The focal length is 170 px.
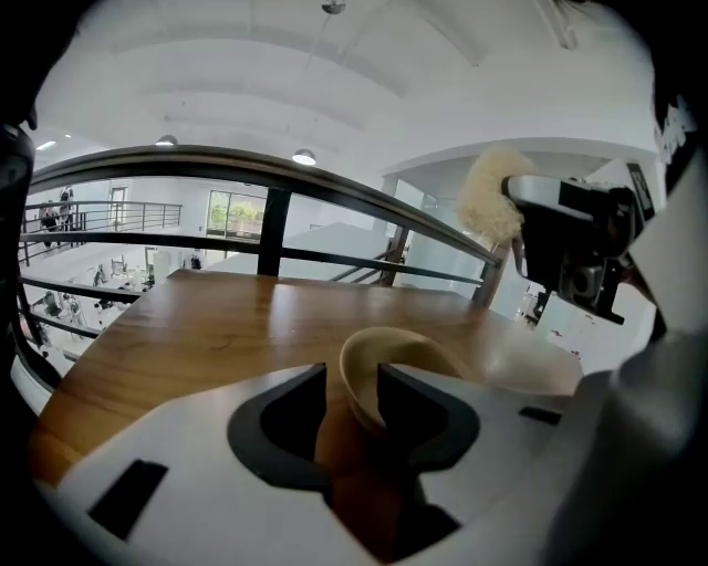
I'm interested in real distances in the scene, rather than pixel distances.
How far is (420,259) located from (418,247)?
363mm

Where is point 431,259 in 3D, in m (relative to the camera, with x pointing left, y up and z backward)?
(-2.023, 0.617, -4.026)

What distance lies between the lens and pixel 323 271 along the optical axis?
2139 millimetres

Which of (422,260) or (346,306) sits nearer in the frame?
(346,306)

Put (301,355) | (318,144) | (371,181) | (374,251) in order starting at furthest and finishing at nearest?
(318,144) > (371,181) > (374,251) > (301,355)

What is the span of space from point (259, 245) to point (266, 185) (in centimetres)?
15.6

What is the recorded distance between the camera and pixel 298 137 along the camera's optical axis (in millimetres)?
3819

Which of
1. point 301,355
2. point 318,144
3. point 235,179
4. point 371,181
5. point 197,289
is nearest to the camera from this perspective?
point 301,355

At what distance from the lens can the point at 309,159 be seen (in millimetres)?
3099

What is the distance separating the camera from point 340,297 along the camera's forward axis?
14.22 inches

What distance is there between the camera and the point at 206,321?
6.62 inches

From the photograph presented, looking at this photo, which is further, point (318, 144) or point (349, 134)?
point (318, 144)

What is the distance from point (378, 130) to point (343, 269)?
3224 millimetres

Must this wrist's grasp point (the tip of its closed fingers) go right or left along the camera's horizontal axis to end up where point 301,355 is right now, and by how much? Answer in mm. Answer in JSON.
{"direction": "left", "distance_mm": 65}

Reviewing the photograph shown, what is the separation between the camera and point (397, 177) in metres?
3.252

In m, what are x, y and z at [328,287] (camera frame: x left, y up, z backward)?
(0.061, -0.012, -0.402)

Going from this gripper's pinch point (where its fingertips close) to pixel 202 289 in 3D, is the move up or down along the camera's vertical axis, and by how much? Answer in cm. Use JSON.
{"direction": "up", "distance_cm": 4.3}

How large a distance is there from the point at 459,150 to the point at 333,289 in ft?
7.633

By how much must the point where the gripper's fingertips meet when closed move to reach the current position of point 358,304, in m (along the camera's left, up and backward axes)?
(-0.005, 0.008, -0.240)

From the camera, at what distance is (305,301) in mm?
301

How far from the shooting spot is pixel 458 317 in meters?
0.426

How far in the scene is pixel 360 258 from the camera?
0.565m

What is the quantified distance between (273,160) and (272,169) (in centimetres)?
2.4

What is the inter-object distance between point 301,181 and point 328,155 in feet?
18.158

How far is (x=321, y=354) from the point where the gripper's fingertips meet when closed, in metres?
0.090

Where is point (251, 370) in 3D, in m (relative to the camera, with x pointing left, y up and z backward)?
(0.094, -0.082, -0.131)

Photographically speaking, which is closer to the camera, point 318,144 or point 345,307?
point 345,307
